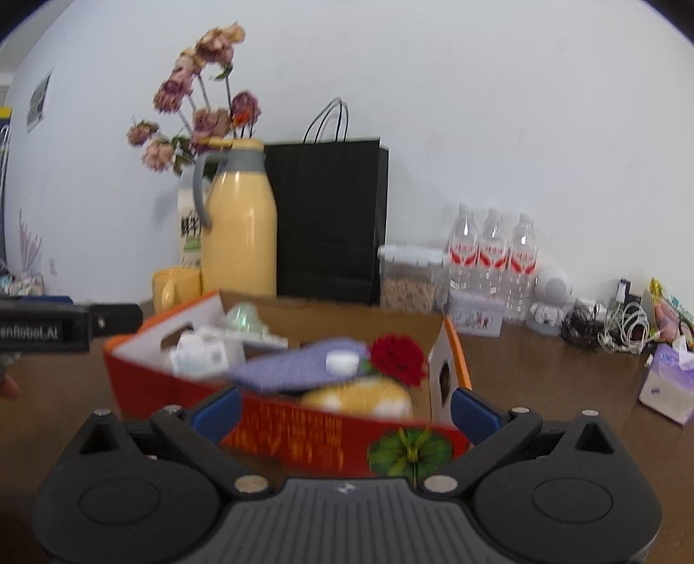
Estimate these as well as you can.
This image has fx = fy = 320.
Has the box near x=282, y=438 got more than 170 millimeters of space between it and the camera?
Yes.
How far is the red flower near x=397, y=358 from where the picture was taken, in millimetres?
264 millimeters.
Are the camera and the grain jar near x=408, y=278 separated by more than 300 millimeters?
Yes.
